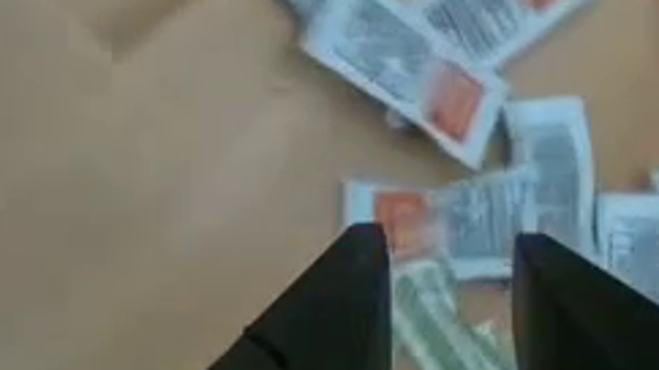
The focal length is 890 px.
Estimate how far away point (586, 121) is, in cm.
27.7
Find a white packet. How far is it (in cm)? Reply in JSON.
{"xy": [368, 39], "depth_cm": 24.8}
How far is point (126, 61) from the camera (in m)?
0.227
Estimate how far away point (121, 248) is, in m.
0.222
